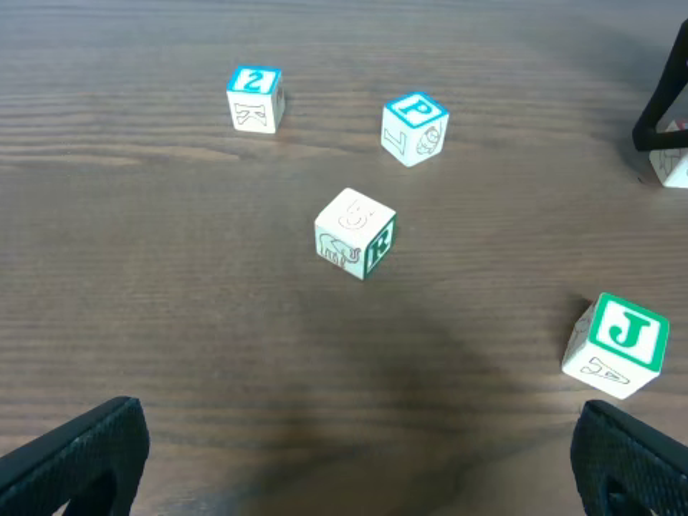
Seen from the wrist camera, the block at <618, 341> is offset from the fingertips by 11 cm right.
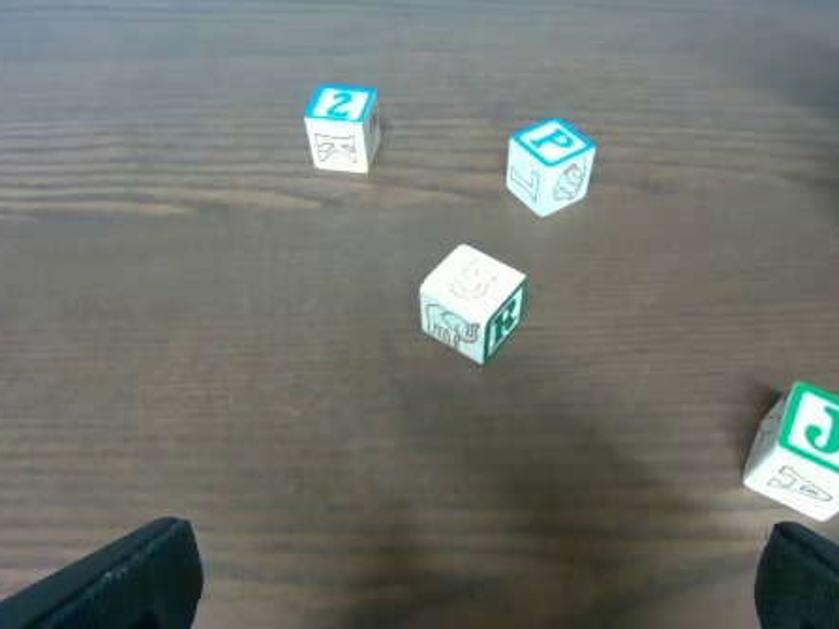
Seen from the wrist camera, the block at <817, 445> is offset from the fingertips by 11 cm right.
